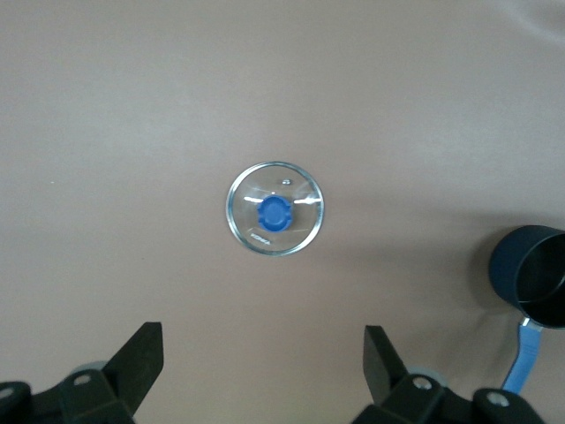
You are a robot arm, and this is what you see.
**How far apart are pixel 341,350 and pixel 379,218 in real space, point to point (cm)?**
Just about 26.8 cm.

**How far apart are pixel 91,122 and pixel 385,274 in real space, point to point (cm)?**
Just about 59.6 cm.

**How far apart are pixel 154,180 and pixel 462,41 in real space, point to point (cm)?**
Just about 58.9 cm.

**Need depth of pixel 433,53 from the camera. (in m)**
Estimated at 0.585 m.

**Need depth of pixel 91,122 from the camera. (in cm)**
It's about 59.1 cm away.

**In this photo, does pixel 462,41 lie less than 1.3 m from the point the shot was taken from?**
yes

